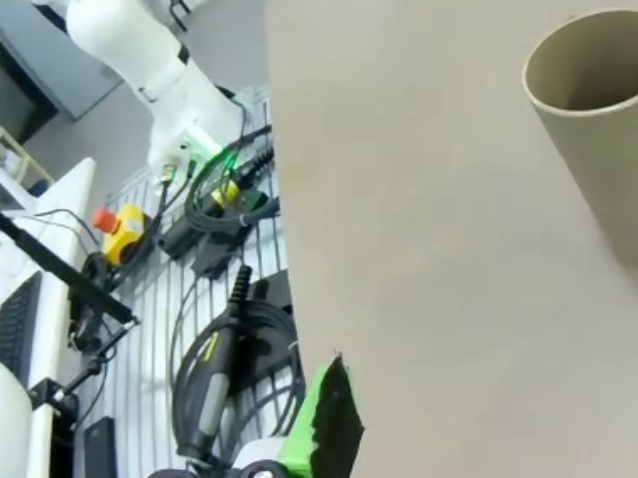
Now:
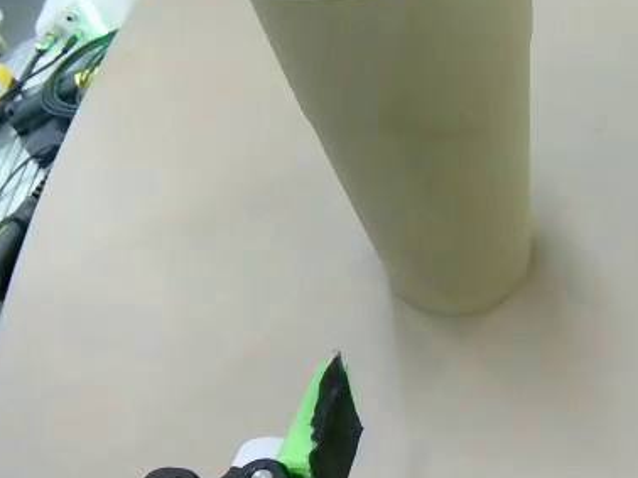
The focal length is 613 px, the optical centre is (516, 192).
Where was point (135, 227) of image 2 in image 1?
[401, 285]
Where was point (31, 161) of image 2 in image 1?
[201, 277]
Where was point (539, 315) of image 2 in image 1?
out of view
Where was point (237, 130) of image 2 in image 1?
[445, 195]
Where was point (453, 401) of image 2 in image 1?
out of view
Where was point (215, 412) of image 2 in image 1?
[533, 378]
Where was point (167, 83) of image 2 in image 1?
[358, 176]
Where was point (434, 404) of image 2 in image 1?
out of view
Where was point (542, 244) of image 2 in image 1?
out of view
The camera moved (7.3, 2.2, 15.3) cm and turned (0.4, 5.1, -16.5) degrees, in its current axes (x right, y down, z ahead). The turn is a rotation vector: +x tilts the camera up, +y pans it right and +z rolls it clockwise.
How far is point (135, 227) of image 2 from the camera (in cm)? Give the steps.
Same point in image 1: (401, 285)
Lens distortion: too large to triangulate
Depth by eye ≈ 31.0 cm
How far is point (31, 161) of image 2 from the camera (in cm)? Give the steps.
Same point in image 1: (201, 277)
Lens distortion: too large to triangulate
Depth by eye ≈ 60.2 cm
